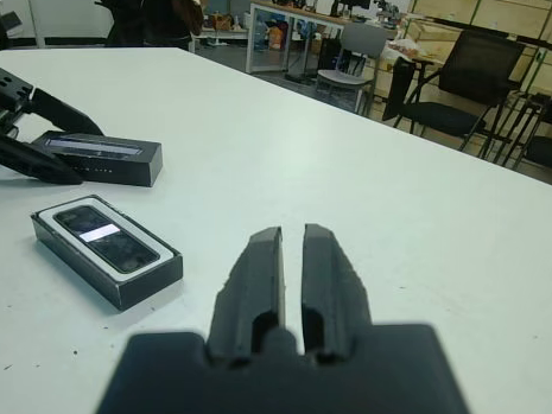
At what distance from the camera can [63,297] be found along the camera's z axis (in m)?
0.222

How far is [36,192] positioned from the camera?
0.320m

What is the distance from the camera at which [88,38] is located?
3.336 meters

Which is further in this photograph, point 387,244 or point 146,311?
point 387,244

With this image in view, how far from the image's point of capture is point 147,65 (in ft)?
2.557

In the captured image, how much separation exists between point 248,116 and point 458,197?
33.6cm

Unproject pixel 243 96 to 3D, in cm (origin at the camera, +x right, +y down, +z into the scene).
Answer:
(-5.8, -20.1, 68.1)

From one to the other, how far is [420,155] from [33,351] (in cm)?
52.0

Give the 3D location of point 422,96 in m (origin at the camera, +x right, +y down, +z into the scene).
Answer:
(1.016, -0.762, 2.512)

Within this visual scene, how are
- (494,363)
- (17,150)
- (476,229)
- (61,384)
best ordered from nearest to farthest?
(61,384) < (494,363) < (17,150) < (476,229)

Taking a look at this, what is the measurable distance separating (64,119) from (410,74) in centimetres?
220.6

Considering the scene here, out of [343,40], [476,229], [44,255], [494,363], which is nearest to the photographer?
[494,363]

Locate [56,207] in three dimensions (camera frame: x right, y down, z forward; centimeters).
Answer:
(-16.1, 0.1, 26.7)

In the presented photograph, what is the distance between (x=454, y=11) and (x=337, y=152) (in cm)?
261.6

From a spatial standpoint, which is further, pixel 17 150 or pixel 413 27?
pixel 413 27

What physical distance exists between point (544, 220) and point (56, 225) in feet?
1.630

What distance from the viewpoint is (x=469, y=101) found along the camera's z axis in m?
2.304

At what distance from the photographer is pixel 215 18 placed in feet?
13.489

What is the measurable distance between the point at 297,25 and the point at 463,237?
430.5 centimetres

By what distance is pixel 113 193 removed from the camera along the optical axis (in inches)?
13.22

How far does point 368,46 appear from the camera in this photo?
2.572m

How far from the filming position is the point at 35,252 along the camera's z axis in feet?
0.834
